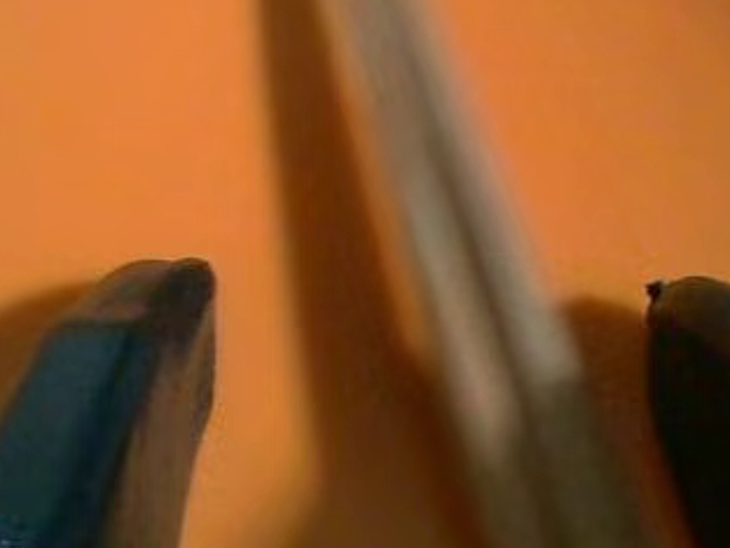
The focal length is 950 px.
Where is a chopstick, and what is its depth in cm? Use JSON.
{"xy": [560, 521], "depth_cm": 9.1}
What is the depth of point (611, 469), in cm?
9.4
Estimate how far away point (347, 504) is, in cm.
9.5
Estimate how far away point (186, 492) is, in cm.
9.4
